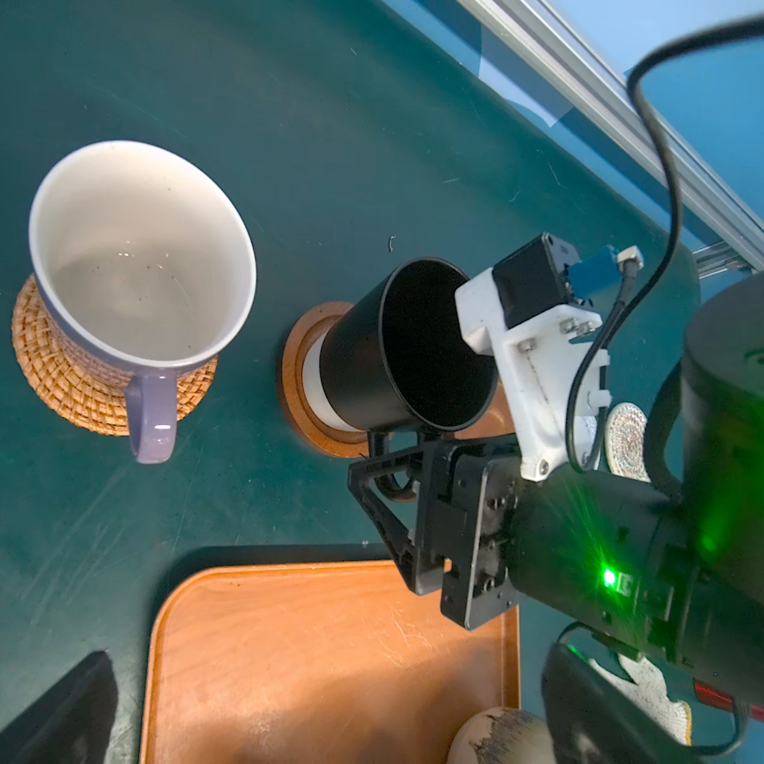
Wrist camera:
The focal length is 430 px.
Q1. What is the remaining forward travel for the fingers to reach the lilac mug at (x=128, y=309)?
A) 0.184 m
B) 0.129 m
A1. A

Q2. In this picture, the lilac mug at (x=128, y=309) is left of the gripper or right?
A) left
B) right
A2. A

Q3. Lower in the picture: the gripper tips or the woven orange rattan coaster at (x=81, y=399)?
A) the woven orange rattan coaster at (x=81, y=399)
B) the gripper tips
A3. B

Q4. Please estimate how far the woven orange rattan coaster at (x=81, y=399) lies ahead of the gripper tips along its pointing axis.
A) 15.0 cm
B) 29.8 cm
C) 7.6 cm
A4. A

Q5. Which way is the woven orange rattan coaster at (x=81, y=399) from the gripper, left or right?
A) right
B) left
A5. B

